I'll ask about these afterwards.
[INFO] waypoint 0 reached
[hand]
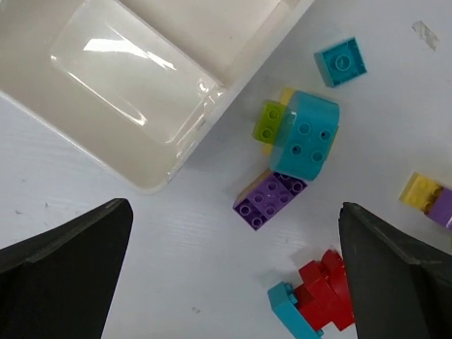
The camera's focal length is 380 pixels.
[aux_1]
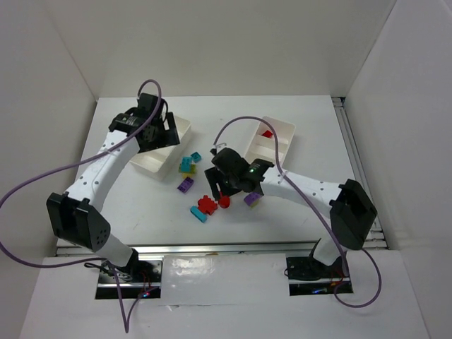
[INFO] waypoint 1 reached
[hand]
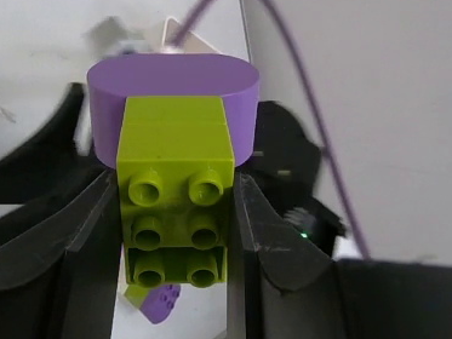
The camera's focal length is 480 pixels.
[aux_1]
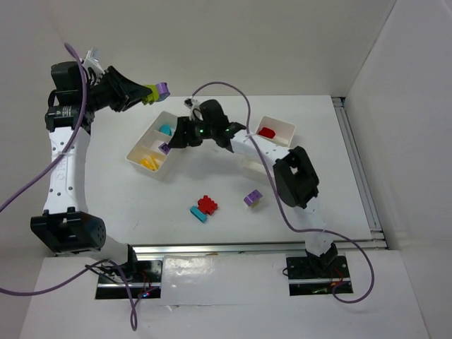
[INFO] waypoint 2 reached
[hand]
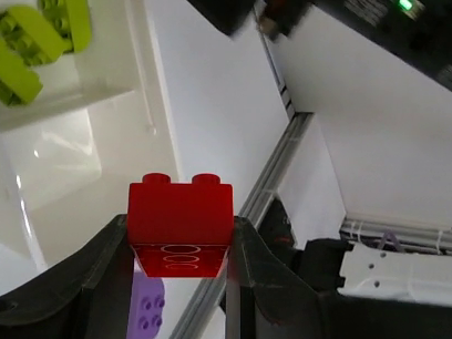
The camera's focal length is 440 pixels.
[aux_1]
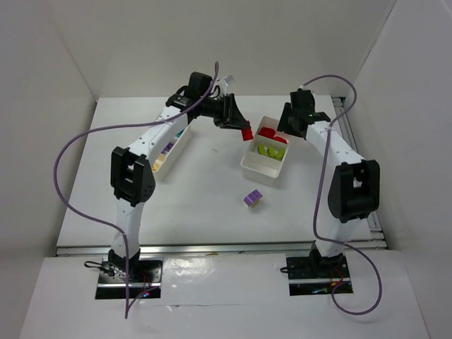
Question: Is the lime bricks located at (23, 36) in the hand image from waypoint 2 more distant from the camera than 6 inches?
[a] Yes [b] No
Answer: a

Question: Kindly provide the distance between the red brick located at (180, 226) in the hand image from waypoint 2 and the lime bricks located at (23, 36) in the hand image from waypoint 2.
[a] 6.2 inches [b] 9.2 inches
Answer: b

